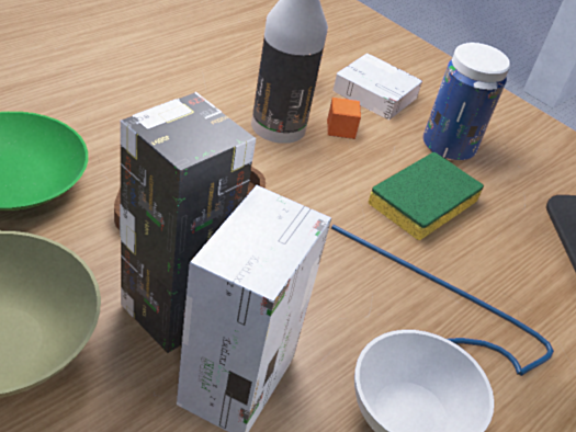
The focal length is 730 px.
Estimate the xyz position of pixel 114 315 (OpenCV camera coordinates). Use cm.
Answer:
(-15.3, 8.8, 64.0)

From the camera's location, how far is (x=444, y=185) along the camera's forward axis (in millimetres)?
815

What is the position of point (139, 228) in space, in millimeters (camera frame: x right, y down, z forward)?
(-114, 10, 561)

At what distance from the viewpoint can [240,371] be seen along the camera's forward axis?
51.6 centimetres

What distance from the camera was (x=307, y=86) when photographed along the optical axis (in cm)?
82.3

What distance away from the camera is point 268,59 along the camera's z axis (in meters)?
0.806

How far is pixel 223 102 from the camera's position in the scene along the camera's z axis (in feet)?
2.985

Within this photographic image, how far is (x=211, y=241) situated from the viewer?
488 mm

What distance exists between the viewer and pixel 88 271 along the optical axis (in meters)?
0.609

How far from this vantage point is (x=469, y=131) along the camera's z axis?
2.816 feet

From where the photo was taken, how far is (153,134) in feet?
1.672
